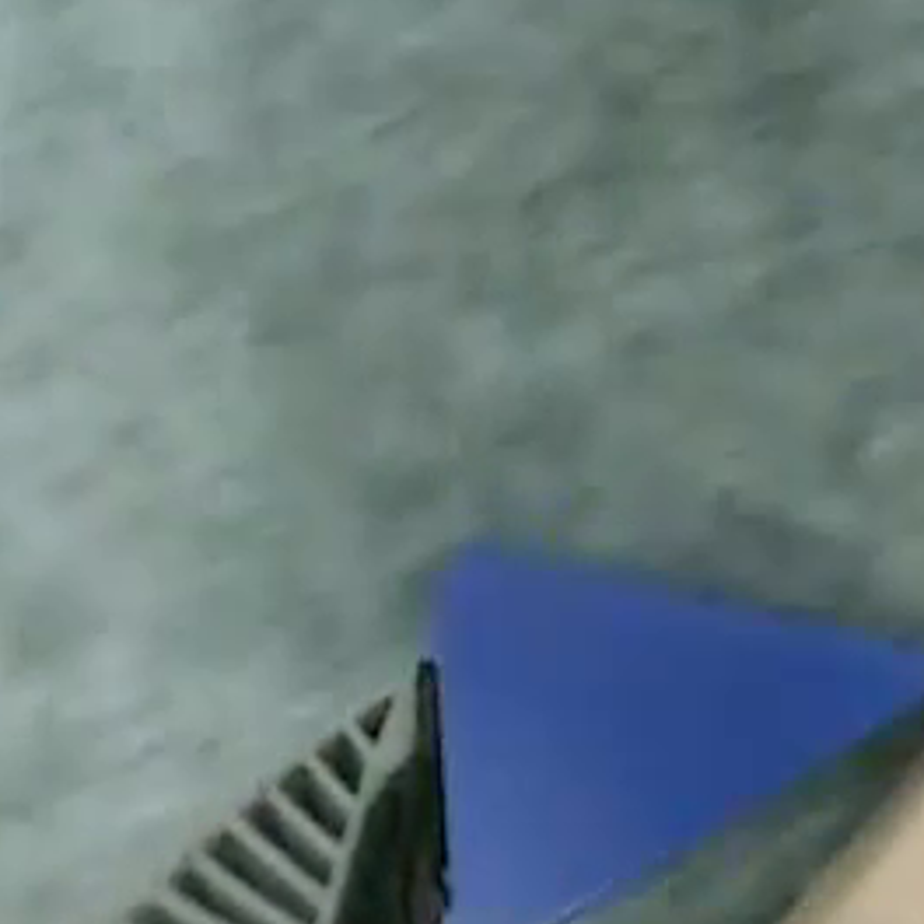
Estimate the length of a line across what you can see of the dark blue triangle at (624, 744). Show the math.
Real span ≈ 3.2 cm
Opposite edges: (504, 554), (691, 849)
Span in pixels = √((691 - 504)² + (849 - 554)²) = 349 px
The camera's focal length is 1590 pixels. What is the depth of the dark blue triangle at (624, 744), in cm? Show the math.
Distance from the camera = focal length · real span / span in pixels = 1590 · 3.2 / 349 = 14.6 cm
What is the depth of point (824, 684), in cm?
14.3
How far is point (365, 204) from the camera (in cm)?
14.3
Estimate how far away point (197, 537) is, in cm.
14.2
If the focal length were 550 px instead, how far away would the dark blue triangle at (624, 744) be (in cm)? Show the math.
Distance from the camera = focal length · real span / span in pixels = 550 · 3.2 / 349 = 5.0 cm
